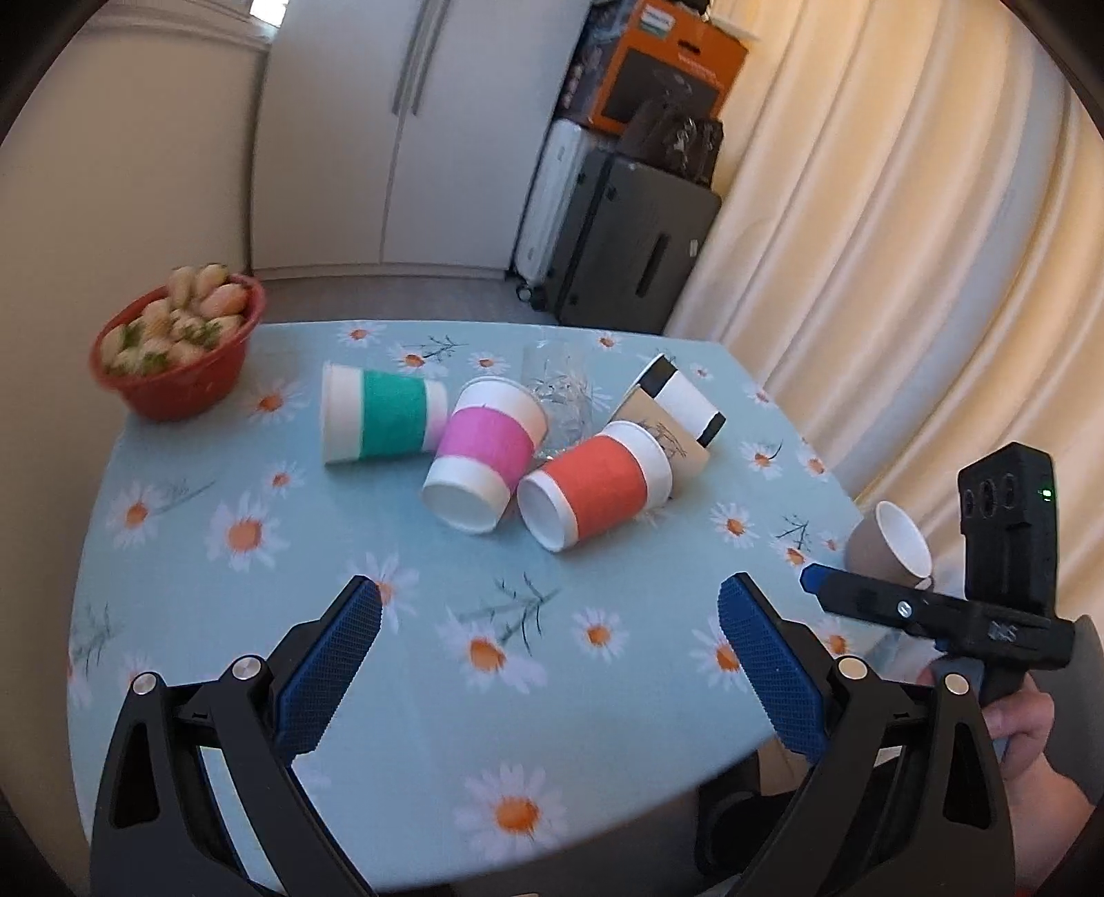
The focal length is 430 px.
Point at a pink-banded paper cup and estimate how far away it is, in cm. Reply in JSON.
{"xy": [496, 428], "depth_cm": 27.8}
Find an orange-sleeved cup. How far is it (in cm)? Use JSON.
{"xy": [615, 475], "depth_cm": 28.0}
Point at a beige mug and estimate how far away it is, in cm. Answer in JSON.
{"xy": [887, 546], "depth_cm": 30.6}
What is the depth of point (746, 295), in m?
1.084
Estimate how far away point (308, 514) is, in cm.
25.7
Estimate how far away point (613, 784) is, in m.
0.191
